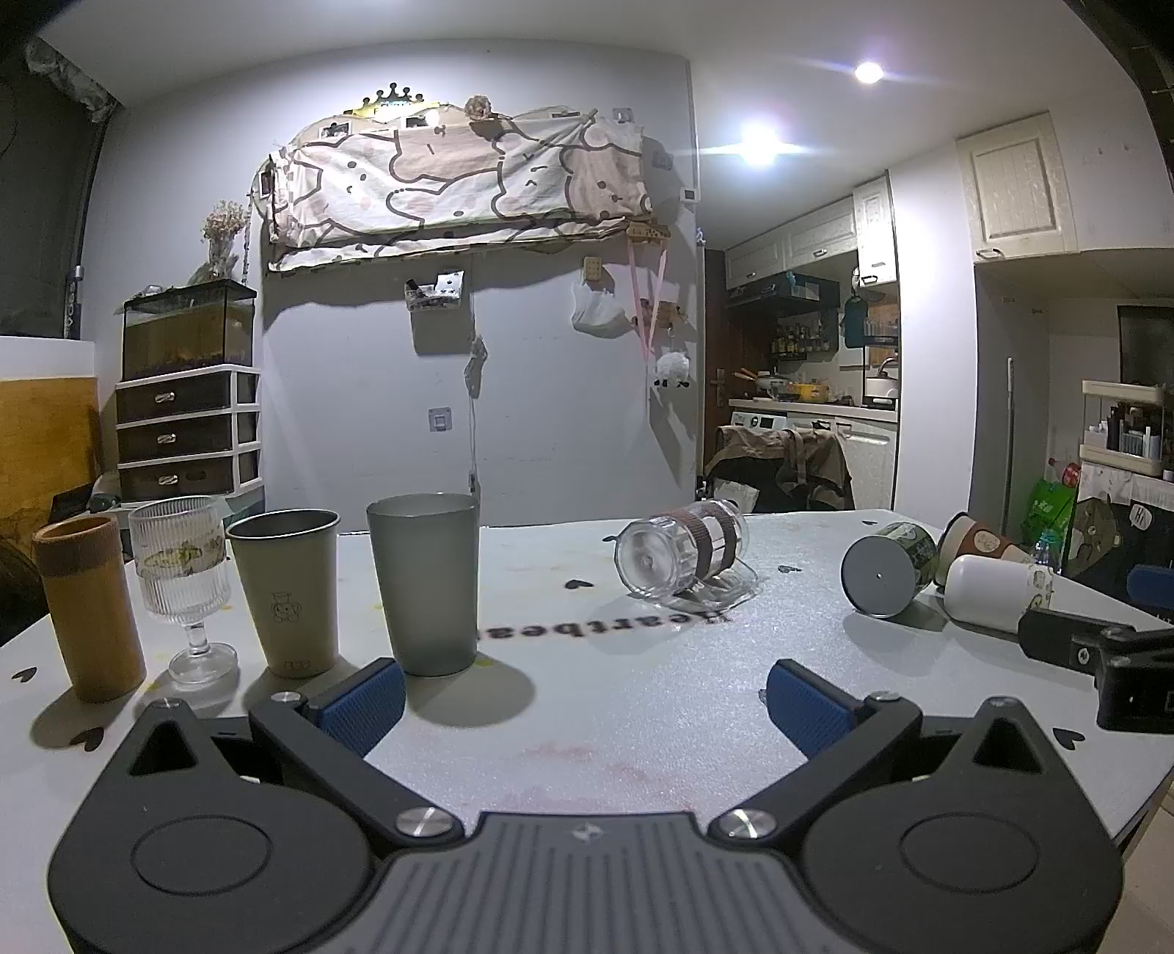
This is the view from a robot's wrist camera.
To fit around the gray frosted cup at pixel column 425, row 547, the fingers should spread 6.4 centimeters.
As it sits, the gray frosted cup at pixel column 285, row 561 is 10.3 centimeters tall.
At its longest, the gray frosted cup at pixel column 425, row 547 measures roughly 12.5 centimeters.
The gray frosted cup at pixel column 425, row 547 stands 11.1 centimeters high.
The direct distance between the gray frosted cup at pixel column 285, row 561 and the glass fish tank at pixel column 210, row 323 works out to 100.3 centimeters.
